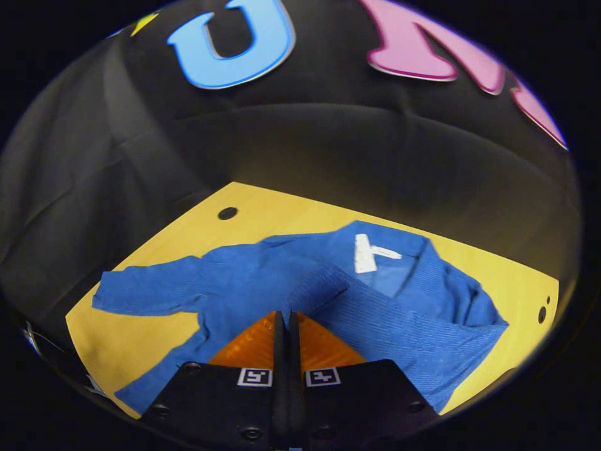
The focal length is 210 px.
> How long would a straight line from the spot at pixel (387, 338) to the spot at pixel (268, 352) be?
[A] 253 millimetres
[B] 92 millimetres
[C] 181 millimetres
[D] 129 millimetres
[D] 129 millimetres
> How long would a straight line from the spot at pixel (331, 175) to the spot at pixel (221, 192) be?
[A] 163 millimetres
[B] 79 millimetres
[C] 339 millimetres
[C] 339 millimetres
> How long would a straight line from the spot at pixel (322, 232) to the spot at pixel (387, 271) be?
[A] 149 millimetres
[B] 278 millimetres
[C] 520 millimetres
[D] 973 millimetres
[A] 149 millimetres
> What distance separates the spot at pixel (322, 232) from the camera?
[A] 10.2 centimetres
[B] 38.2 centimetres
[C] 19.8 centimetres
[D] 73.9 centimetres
[B] 38.2 centimetres
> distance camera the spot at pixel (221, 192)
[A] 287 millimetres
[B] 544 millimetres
[B] 544 millimetres
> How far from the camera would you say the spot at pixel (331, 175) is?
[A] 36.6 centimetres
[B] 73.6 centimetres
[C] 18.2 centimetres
[A] 36.6 centimetres
